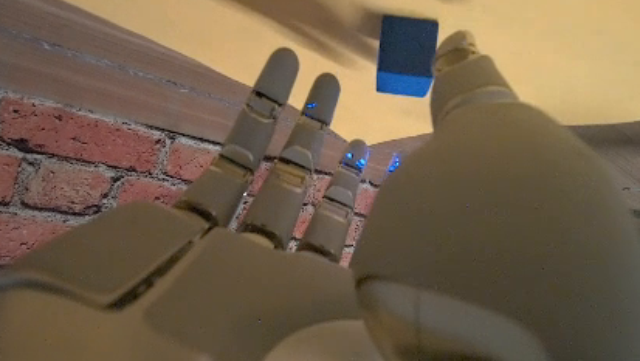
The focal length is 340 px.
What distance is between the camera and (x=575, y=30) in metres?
0.14

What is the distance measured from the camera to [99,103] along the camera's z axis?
17.90 inches

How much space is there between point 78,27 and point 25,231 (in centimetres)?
37.3

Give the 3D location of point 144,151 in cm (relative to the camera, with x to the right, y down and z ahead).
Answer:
(-27.2, -4.3, 55.8)

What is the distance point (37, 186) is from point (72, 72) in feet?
0.75

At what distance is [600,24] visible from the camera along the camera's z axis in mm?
132

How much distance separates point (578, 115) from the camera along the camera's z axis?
22.4 centimetres

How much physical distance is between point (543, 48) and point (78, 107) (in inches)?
22.38

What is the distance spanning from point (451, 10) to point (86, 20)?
21.7cm

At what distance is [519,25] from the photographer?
143 mm

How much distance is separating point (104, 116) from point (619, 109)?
601 millimetres

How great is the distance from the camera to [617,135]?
0.25m

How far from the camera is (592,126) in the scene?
0.791ft

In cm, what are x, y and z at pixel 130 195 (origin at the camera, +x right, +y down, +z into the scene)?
(-28.7, 2.1, 54.9)

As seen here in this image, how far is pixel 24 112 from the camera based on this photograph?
481mm

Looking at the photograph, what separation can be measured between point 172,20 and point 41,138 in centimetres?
41.3

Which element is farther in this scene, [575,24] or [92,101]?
[92,101]

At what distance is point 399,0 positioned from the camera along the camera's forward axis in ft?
0.47

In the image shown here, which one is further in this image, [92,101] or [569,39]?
[92,101]

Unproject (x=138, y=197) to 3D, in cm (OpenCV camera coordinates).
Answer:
(-28.3, 2.4, 56.5)
